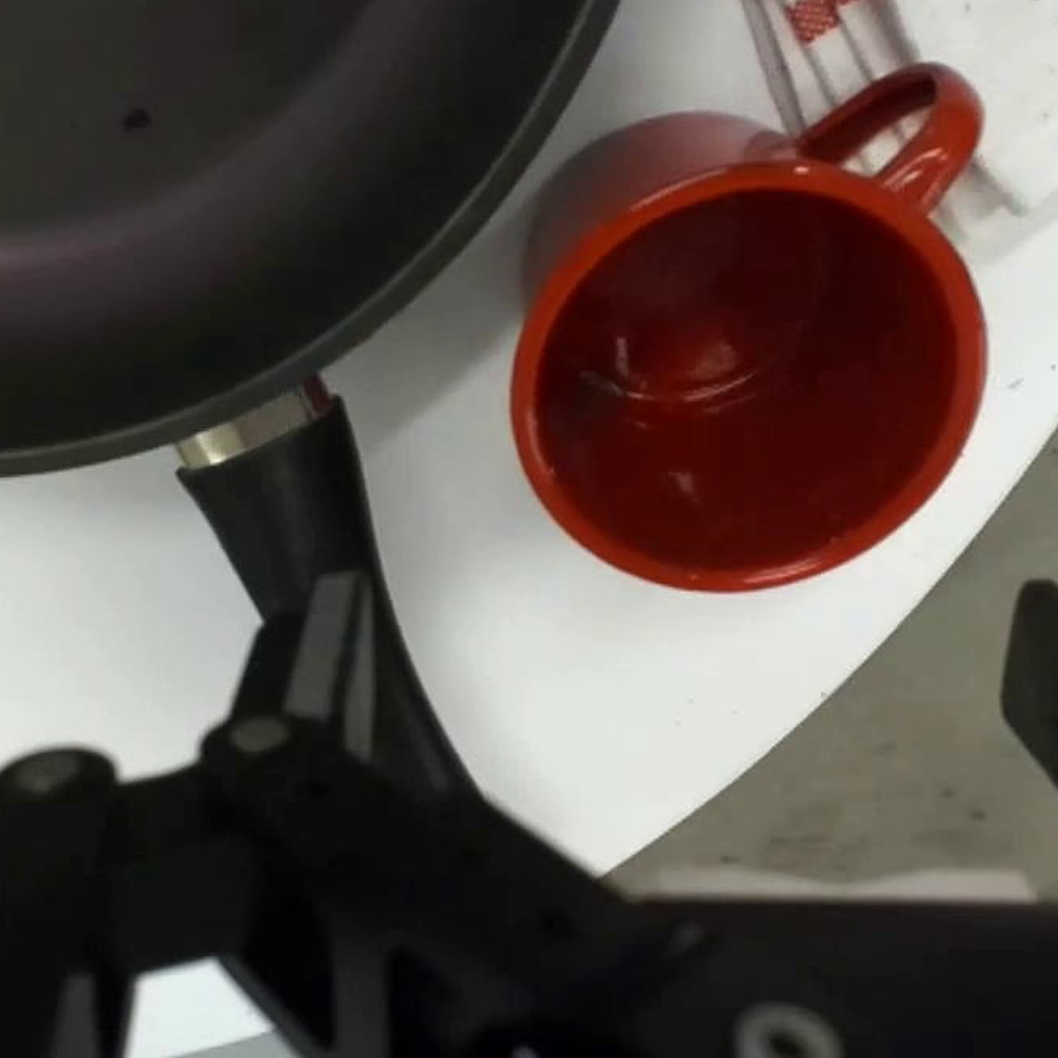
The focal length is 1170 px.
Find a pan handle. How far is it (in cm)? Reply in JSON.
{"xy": [269, 474], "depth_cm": 26.2}
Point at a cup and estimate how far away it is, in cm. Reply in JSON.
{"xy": [751, 360], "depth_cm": 30.1}
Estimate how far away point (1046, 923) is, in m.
0.094
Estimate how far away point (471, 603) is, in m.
0.339
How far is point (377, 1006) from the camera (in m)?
0.096
